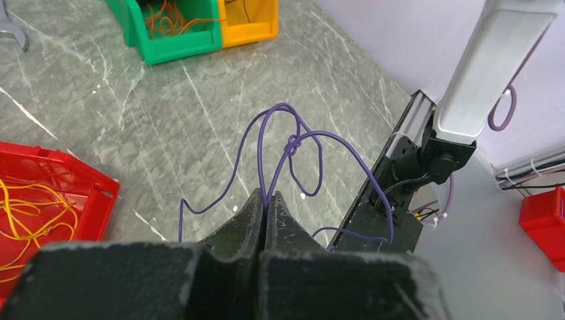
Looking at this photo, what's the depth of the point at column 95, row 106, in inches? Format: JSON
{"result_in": 14}
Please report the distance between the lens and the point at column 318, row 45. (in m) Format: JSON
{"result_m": 0.60}
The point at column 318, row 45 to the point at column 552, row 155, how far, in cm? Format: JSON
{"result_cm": 56}
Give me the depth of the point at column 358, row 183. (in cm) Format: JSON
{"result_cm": 49}
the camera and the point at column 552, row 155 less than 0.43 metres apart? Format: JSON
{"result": false}
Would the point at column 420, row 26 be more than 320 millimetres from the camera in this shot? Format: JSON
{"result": true}
